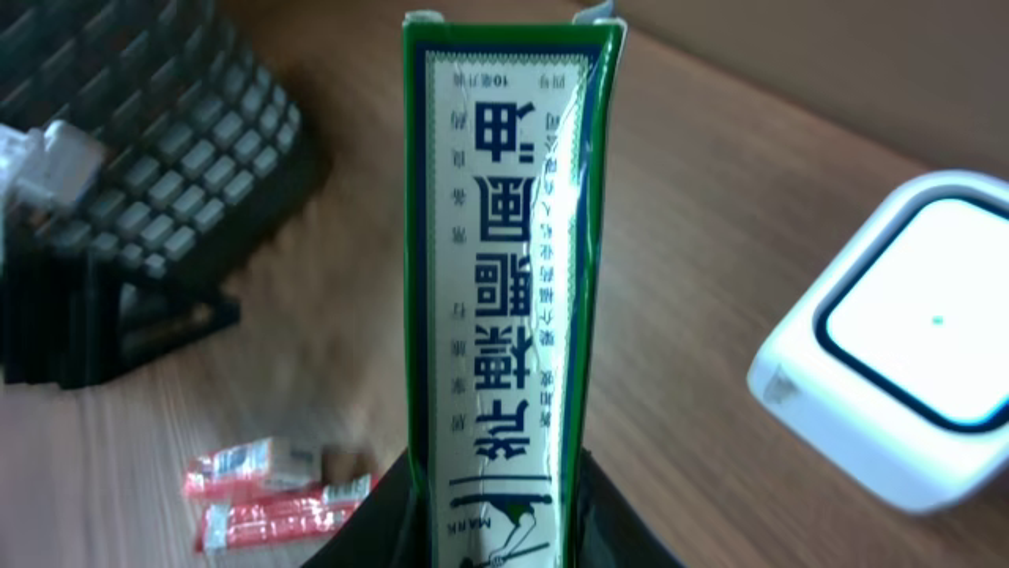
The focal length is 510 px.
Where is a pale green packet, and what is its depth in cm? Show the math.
Location: (510, 84)
Endpoints: (405, 288), (595, 288)
Size in the image = 595 − 405 = 190 px
Actual size ≈ 2.8 cm
Depth = focal length × actual size / size in the image = 510 × 2.8 / 190 = 7.5 cm
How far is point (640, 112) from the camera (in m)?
0.390
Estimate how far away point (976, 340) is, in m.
0.193
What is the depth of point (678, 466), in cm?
27.9
